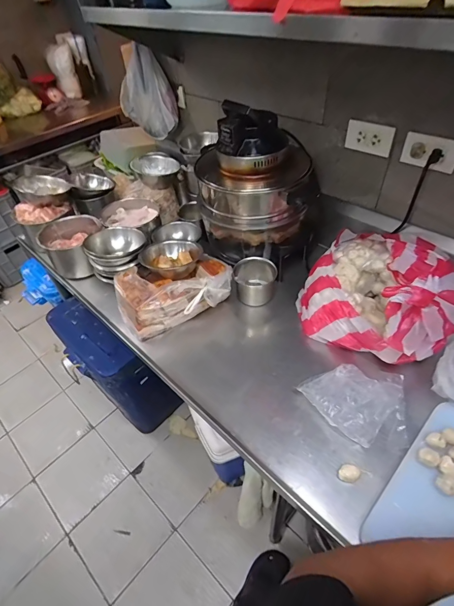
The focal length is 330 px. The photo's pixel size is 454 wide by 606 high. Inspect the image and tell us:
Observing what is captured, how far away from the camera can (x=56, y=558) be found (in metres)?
1.256

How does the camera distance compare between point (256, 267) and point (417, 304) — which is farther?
point (256, 267)

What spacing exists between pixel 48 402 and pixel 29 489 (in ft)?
1.366

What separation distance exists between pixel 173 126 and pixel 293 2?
0.781 m

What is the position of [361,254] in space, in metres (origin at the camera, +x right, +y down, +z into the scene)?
(0.347, -0.124, 0.860)

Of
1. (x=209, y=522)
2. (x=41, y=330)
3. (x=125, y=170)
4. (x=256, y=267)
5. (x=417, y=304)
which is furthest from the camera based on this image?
(x=41, y=330)

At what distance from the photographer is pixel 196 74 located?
1096mm

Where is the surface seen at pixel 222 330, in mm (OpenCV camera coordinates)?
(-12, 77, 929)

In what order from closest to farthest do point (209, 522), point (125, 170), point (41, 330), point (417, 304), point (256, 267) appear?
point (417, 304), point (256, 267), point (209, 522), point (125, 170), point (41, 330)

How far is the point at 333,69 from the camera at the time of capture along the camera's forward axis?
0.695m

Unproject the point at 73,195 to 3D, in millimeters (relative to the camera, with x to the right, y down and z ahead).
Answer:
(-547, -383, 1187)

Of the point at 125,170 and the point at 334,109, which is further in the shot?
the point at 125,170

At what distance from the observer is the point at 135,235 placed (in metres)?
0.996

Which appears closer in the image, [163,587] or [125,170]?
[163,587]

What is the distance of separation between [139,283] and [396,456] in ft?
2.272

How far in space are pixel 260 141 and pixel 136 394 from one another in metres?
0.989

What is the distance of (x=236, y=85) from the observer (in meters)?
1.007

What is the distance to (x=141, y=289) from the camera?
2.807 ft

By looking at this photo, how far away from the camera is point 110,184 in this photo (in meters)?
1.279

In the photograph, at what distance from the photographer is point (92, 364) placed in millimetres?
1193

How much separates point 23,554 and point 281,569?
972mm

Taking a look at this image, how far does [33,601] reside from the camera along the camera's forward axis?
1.173 meters

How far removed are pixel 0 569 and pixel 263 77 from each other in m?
1.879
